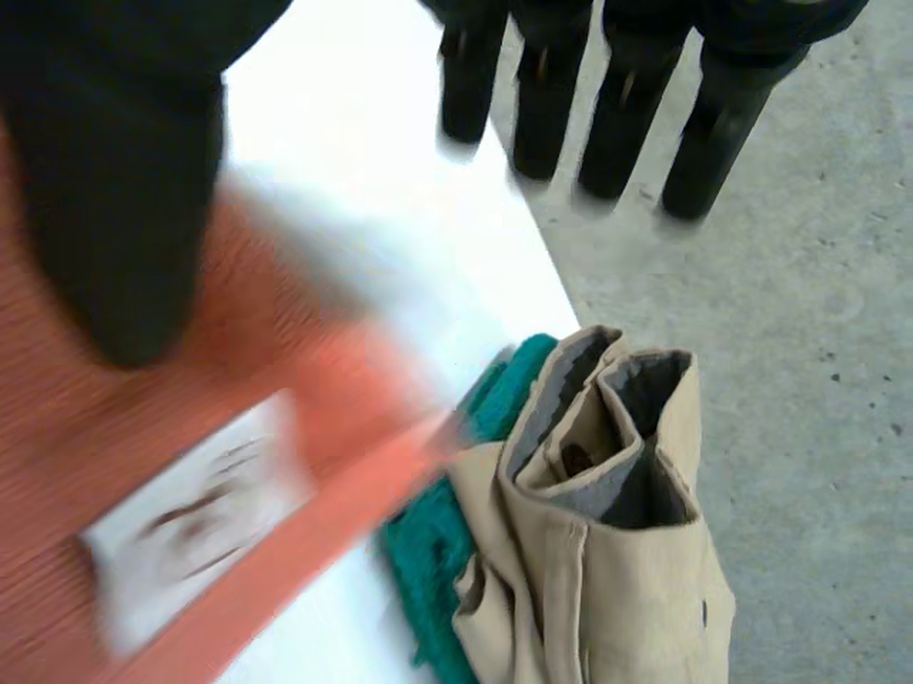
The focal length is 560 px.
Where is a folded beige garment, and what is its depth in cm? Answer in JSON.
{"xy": [599, 540], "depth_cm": 14.9}
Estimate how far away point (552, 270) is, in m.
0.578
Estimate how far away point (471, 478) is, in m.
0.190
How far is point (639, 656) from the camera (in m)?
0.150
